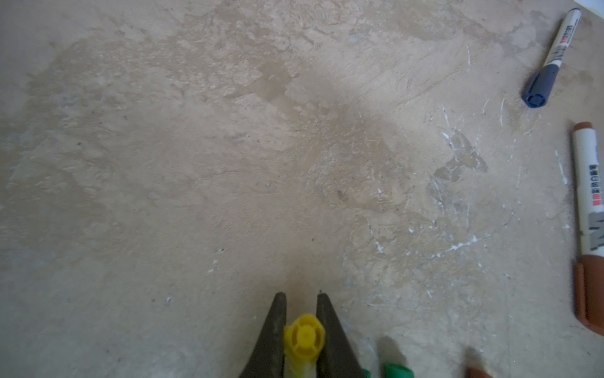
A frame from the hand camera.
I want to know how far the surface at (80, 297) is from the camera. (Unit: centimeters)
9.3 centimeters

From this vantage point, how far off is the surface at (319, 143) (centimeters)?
13.2 centimeters

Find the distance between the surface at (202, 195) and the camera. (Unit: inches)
4.4 inches

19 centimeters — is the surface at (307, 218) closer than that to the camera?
yes

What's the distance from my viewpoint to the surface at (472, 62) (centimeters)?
17.5 centimeters

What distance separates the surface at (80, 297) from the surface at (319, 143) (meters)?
0.135 meters

